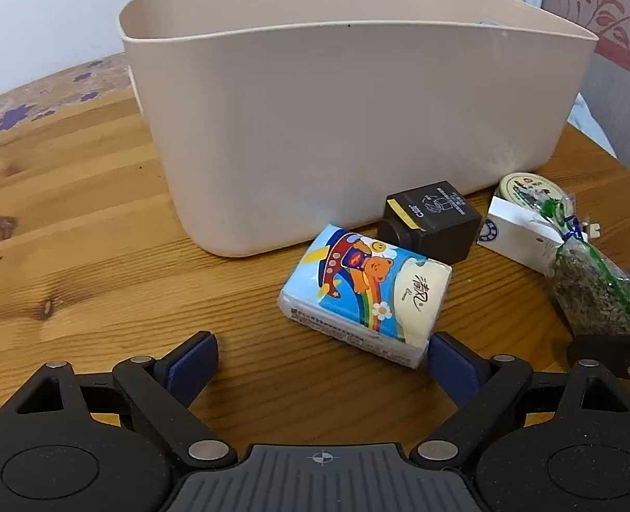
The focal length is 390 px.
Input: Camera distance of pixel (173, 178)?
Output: Looks like 6.5 inches.
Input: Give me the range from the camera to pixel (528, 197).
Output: About 8.4 inches.
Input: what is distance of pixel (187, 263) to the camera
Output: I'd estimate 7.9 inches.
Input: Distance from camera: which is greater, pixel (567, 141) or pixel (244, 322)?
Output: Pixel (567, 141) is further.
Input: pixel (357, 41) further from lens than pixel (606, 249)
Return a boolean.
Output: false
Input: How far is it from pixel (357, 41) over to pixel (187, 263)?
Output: Roughly 5.5 inches.
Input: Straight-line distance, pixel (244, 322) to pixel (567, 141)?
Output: My estimate is 13.5 inches.
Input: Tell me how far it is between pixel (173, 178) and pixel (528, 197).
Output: It comes to 7.9 inches.
